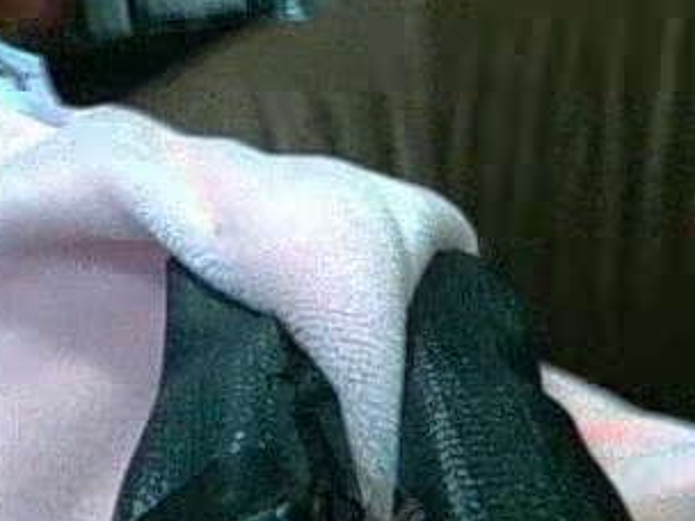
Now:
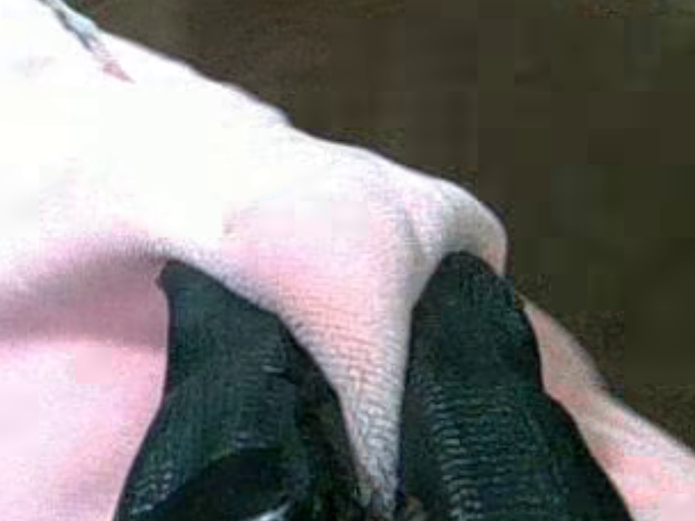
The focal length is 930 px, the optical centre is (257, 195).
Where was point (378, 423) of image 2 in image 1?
moved
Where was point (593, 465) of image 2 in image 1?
on the gripper
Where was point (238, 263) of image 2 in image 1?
moved
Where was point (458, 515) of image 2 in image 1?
on the gripper
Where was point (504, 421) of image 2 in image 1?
on the gripper
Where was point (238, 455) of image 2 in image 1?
on the gripper
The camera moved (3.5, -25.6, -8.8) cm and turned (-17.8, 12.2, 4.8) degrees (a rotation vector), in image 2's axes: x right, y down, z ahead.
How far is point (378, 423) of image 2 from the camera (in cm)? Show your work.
Match in image 1: it moved, so can't triangulate
Depth ~ 6.8 cm
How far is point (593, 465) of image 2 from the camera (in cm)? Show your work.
Match in image 1: it moves with the camera, so can't triangulate
Depth ~ 6.5 cm
